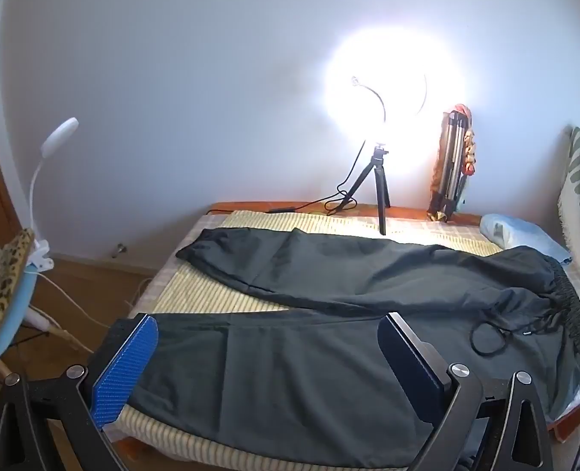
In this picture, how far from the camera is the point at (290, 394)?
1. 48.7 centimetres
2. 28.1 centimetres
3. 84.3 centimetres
2. 28.1 centimetres
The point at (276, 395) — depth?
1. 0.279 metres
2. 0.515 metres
1. 0.279 metres
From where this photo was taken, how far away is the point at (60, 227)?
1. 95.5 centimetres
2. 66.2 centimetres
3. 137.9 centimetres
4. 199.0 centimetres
1. 95.5 centimetres
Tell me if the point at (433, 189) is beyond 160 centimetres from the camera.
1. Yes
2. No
2. No
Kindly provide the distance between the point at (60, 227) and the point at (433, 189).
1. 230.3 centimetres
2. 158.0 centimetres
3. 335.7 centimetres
2. 158.0 centimetres
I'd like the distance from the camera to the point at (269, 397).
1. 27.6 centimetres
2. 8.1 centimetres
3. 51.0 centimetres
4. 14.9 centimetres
1. 27.6 centimetres
